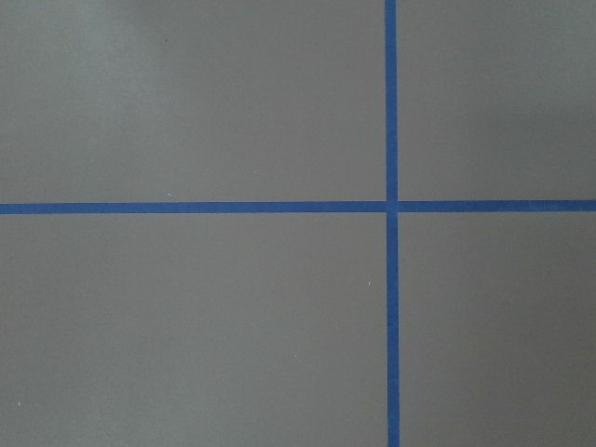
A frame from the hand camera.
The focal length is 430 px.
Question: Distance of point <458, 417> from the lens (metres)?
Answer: Around 0.363 m.

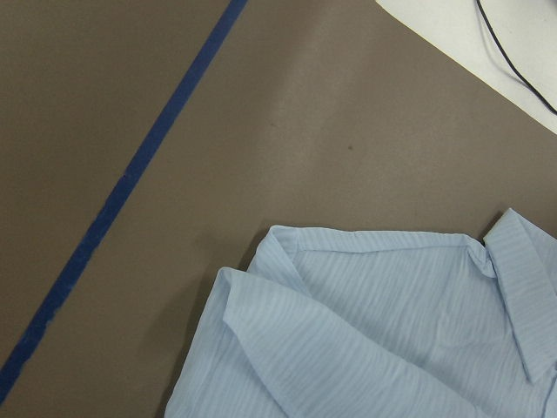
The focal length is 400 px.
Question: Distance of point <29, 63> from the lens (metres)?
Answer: Around 0.241 m.

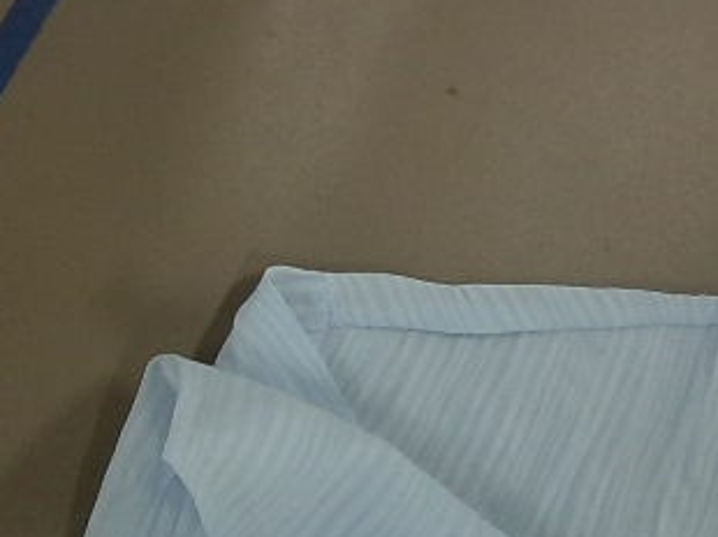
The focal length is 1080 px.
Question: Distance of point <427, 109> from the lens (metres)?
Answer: Around 0.338 m.

